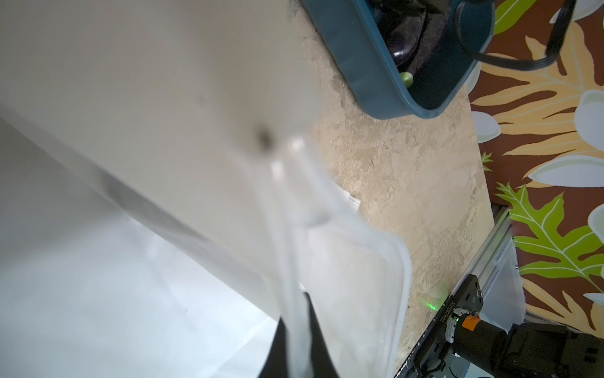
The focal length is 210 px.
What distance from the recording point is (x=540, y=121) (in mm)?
392

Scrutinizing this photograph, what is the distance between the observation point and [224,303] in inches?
7.22

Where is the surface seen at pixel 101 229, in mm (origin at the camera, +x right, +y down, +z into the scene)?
(-135, 28, 143)

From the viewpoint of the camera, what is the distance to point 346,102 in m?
0.252

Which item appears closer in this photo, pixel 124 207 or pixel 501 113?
pixel 124 207

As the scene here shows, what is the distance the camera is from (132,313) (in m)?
0.152

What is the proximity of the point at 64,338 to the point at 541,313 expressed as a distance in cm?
87.6

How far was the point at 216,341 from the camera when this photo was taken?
0.181 metres

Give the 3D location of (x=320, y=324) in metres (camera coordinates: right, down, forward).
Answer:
(0.023, 0.144, 0.234)

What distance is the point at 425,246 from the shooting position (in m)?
0.334

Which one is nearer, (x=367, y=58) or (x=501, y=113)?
(x=367, y=58)

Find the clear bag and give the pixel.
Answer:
[343,255]

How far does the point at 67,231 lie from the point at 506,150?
2.214 ft

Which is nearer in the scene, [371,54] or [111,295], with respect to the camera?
[111,295]

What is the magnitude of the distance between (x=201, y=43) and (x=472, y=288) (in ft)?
1.756

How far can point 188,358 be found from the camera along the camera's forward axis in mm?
170

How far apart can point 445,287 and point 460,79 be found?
1.023ft

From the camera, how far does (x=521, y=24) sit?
36.2 cm
